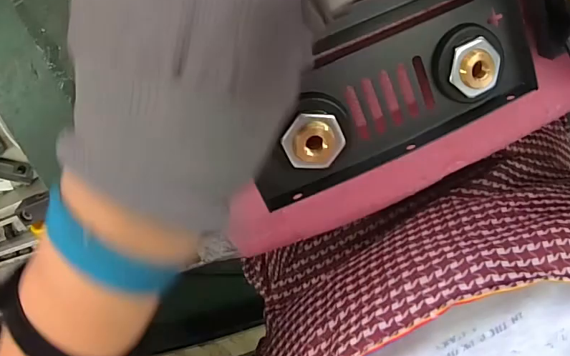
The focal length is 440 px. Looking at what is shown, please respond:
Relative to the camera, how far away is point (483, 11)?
191mm

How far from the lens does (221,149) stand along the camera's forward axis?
5.01 inches

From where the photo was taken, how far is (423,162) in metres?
0.252

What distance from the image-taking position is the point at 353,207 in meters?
0.257

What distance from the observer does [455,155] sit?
0.252 meters

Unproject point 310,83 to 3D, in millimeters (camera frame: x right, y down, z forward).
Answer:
(12, -43, 199)

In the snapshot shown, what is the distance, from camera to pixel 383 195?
25.7 centimetres

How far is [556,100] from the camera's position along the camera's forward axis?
241 mm

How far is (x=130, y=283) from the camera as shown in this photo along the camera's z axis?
141 millimetres

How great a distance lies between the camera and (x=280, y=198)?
214 mm
